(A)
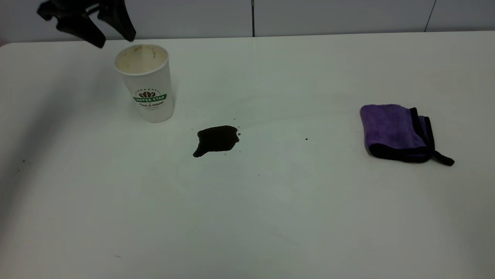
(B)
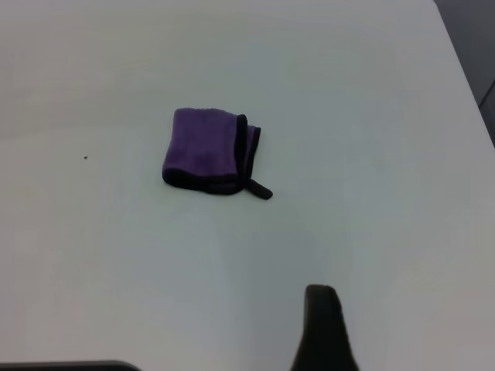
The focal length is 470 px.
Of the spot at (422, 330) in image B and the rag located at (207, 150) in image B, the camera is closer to the spot at (422, 330) in image B.
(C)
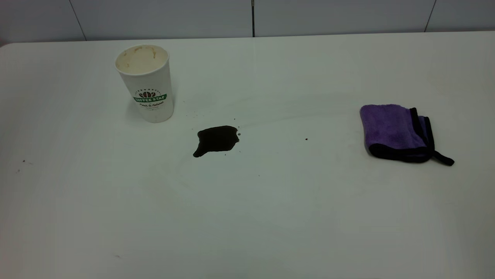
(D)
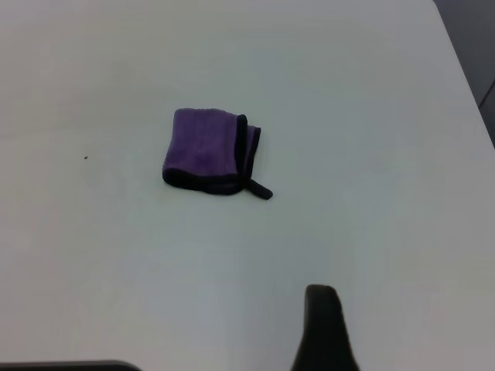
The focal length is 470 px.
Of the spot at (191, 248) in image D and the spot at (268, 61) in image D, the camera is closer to the spot at (191, 248) in image D.
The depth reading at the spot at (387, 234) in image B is 54 cm.
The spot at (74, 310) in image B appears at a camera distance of 49 cm.
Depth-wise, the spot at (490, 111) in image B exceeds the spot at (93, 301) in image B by 46 cm.
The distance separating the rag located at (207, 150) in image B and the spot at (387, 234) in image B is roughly 23 cm.
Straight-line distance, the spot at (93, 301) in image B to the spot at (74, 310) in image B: 2 cm.
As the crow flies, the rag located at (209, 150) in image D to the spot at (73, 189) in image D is 17 cm.
